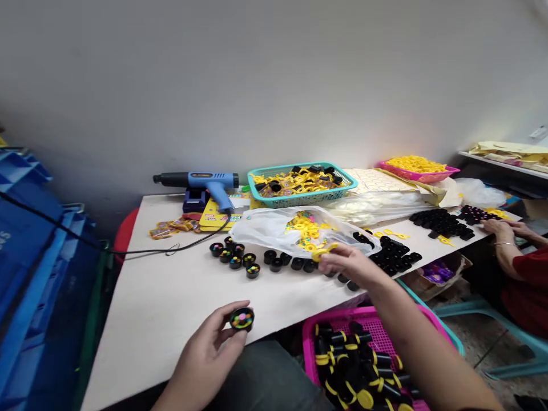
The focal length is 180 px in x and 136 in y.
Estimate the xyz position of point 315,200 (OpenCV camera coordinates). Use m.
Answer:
(0.143, -0.024, 0.595)

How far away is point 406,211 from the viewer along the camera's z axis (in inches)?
26.64

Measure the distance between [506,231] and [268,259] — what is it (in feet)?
3.124

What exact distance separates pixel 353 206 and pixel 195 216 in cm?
51.4

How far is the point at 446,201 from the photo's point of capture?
0.778 metres

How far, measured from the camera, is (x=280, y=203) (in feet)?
1.902

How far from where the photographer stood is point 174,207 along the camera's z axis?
0.623m

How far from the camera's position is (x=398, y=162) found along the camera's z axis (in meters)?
0.851

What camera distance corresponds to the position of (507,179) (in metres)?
1.247

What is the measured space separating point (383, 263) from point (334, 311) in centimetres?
21.6

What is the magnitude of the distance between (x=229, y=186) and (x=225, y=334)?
50.4cm

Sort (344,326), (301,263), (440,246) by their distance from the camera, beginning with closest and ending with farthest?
1. (301,263)
2. (344,326)
3. (440,246)

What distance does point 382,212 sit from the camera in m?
0.612

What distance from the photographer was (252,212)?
1.620 feet

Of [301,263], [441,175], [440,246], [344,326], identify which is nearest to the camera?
[301,263]

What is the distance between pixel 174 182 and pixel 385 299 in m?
0.658

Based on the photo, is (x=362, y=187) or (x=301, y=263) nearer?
(x=301, y=263)

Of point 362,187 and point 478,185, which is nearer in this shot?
point 362,187

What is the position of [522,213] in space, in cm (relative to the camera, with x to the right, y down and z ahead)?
(158.0, 6.6, 92.2)

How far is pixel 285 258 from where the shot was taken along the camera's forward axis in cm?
46.0

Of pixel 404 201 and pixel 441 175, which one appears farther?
pixel 441 175

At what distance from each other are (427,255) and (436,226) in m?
0.227

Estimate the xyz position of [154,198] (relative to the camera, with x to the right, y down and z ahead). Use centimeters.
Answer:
(-40.6, -3.1, 68.6)
